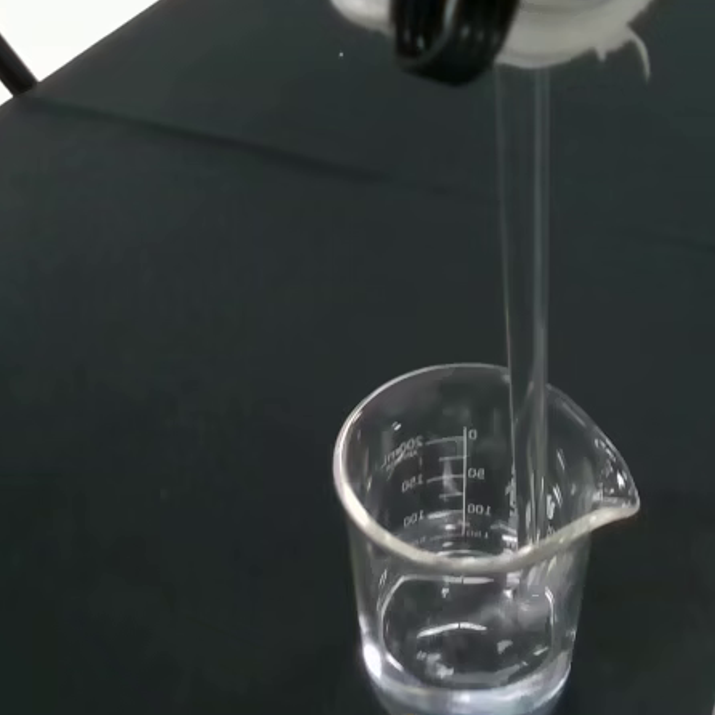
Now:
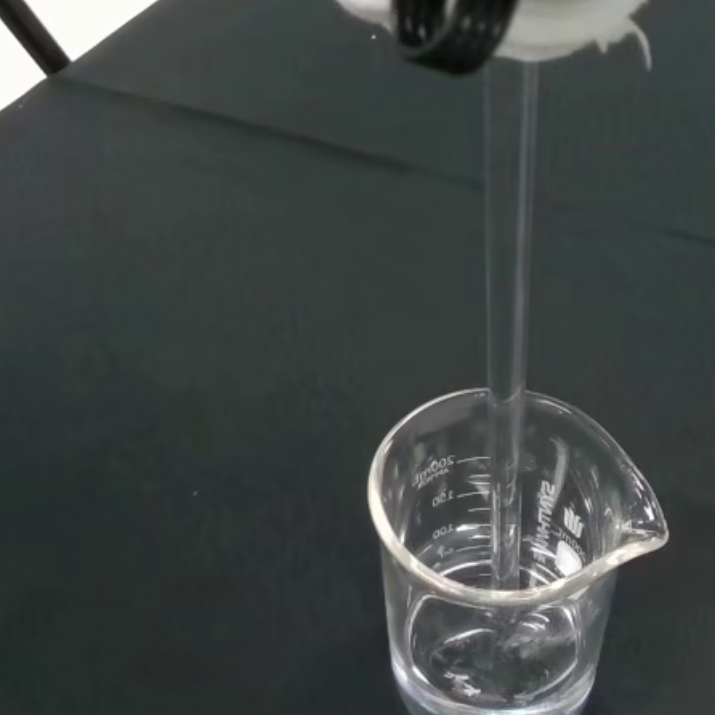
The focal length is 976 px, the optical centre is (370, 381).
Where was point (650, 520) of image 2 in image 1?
[621, 488]
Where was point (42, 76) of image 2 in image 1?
[8, 96]
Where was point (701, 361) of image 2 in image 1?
[672, 355]
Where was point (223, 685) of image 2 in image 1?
[192, 685]
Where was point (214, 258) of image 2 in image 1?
[182, 266]
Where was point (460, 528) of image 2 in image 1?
[432, 515]
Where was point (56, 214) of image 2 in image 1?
[23, 226]
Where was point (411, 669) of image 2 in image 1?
[384, 657]
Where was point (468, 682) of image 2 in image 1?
[441, 661]
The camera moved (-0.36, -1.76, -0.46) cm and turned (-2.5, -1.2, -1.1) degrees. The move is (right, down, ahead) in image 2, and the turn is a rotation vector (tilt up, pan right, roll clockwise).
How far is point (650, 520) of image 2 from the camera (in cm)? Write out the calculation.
Same point in image 1: (621, 488)
Lens distortion: small
Corrected for the turn = (621, 488) rotated by (2.5, 1.2, 1.1) degrees = (640, 451)
Shift in y = 451 - 520 = -69 px
Pixels from centre = 451 - 381 = 70 px
Depth = (focal length × move down - pixels from centre × move ahead) / shift = (976 × (-1.76) - 70 × (-0.46)) / (-69) = (-1717.76 - (-32.2)) / (-69) = -1685.56 / (-69) = 24.4 cm
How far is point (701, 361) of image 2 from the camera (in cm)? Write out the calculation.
Same point in image 1: (672, 355)
Lens distortion: small
Corrected for the turn = (672, 355) rotated by (2.5, 1.2, 1.1) degrees = (696, 318)
Shift in y = 318 - 361 = -43 px
Pixels from centre = 318 - 381 = -63 px
Depth = (focal length × move down - pixels from centre × move ahead) / shift = (976 × (-1.76) - (-63) × (-0.46)) / (-43) = (-1717.76 - 28.98) / (-43) = -1746.74 / (-43) = 40.6 cm
